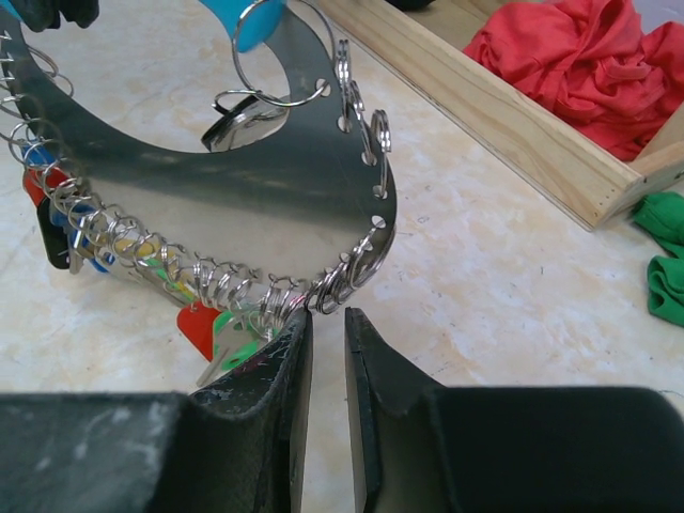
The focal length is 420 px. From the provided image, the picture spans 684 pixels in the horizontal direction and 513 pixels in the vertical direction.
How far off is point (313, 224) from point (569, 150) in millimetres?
264

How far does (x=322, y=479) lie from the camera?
190mm

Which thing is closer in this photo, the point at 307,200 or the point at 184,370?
the point at 307,200

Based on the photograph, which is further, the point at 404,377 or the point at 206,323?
the point at 206,323

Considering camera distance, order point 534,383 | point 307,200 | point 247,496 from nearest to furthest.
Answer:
1. point 247,496
2. point 307,200
3. point 534,383

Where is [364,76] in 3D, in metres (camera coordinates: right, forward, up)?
(0.024, 0.443, 0.195)

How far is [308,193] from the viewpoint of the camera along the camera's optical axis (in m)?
0.141

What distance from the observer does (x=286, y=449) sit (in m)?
0.064

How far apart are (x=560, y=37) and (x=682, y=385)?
0.981ft

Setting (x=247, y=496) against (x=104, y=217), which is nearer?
(x=247, y=496)

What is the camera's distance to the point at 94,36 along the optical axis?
16.43 inches

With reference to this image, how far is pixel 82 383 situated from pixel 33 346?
35 mm

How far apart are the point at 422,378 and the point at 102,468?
0.065m

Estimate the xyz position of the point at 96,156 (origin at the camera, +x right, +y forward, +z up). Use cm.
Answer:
(-10.0, 16.8, 4.2)

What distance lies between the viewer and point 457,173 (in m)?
0.355

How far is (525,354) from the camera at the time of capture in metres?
0.249

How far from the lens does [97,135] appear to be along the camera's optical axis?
166mm

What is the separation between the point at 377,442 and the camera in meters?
0.052

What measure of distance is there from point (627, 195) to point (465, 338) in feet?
0.577

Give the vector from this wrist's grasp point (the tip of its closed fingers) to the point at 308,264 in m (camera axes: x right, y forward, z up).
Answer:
(-0.009, 0.006, 0.018)

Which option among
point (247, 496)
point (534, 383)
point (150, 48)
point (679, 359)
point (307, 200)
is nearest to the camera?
point (247, 496)

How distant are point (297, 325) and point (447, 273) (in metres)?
0.180

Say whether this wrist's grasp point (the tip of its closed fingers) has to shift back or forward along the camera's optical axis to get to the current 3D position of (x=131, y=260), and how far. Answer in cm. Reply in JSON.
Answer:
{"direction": "forward", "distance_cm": 3.5}

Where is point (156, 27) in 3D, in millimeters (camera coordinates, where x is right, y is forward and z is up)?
(-201, 449, 252)

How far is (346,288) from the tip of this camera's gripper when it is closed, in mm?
12

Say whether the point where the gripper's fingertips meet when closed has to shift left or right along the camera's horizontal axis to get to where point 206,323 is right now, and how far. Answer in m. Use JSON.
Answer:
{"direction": "left", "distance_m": 0.059}

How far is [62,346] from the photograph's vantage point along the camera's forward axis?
0.212 m
